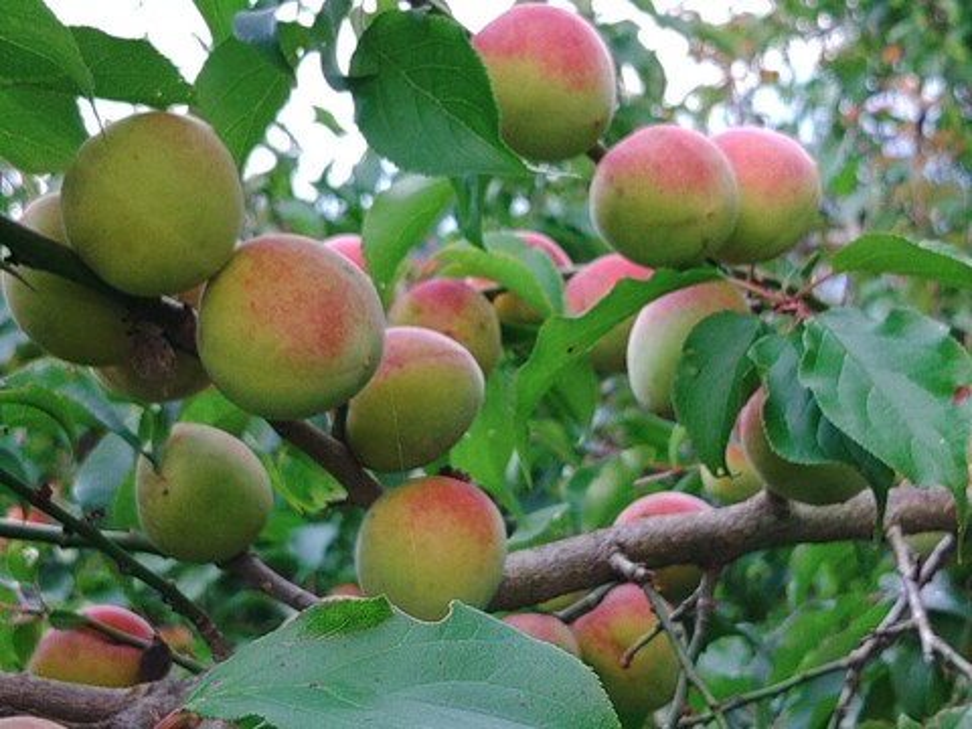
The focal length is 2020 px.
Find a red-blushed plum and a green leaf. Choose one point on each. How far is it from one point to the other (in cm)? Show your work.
Red-blushed plum: pixel (290, 327), depth ≈ 45.2 cm
Green leaf: pixel (428, 98), depth ≈ 45.1 cm
Offset in the image plane ≈ 6.0 cm
Depth offset = 45.2 - 45.1 = 0.1 cm
Distance = √(offset in the image plane² + depth offset²) = √(6.0² + 0.1²) = 6.0 cm
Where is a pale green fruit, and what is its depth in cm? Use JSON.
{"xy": [152, 203], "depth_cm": 43.6}
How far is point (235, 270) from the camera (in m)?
0.455
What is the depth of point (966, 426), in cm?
46.8
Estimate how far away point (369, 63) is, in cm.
45.8
